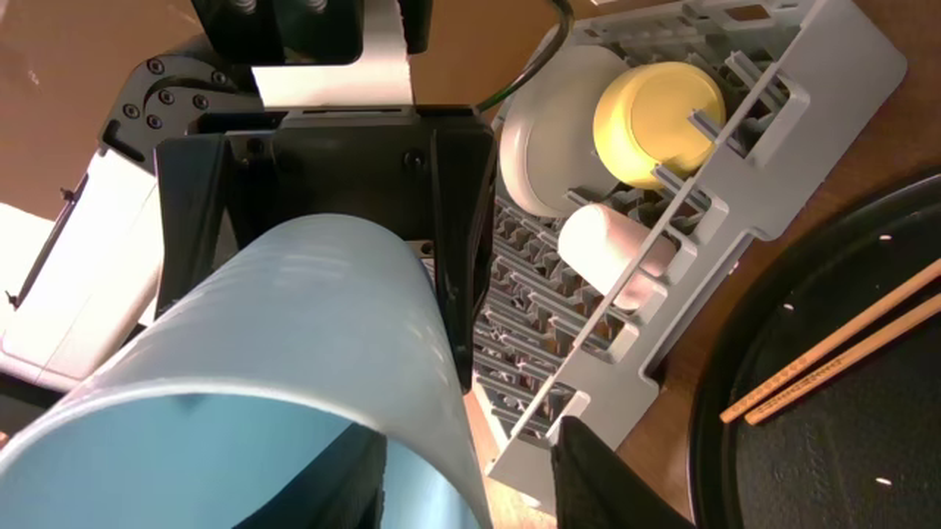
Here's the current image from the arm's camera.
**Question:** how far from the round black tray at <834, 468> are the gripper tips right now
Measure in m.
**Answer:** My estimate: 0.314 m.

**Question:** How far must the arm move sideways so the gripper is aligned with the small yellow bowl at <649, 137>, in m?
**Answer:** It's 0.158 m right.

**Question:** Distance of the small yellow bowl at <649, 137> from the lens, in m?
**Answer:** Estimated at 0.418 m.

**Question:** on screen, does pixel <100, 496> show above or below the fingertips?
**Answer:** Pixel <100, 496> appears below the fingertips in the image.

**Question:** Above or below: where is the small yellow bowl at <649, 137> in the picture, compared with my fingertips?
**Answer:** In the picture, the small yellow bowl at <649, 137> is above the fingertips.

